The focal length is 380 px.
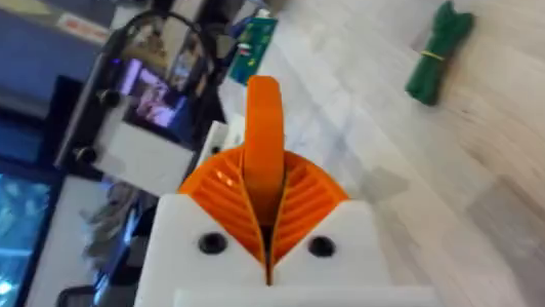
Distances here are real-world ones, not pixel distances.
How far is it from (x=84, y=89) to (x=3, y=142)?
11.039ft

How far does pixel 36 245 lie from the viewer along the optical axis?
100.69 inches

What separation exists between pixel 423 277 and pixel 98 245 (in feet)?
6.662

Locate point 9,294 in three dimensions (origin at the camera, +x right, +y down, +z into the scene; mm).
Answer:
(-1890, 1011, 2652)

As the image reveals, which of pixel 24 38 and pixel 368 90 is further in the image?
pixel 24 38

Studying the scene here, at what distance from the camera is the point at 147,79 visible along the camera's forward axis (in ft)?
3.754

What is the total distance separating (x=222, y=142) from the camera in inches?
14.72

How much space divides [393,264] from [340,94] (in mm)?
254

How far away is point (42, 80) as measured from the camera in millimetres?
3196

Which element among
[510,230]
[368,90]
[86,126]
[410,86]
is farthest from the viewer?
[368,90]

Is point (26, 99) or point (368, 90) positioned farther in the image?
point (26, 99)

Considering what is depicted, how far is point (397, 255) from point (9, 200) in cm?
318.5

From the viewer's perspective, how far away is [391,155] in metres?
0.423

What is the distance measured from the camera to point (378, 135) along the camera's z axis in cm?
44.9

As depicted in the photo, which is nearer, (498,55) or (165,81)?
(498,55)

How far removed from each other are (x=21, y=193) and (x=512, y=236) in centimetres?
327.9

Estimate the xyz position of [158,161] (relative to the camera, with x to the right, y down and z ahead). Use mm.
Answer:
(-117, 8, 381)

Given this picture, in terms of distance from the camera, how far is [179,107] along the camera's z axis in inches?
45.95

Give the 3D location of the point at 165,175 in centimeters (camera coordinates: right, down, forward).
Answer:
(-11.0, 2.2, 38.1)

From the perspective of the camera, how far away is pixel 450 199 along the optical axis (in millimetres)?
347

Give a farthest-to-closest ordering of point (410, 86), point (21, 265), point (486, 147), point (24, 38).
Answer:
point (24, 38) > point (21, 265) > point (410, 86) > point (486, 147)

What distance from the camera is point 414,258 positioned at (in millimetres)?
360

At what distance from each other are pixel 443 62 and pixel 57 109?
1.988 m
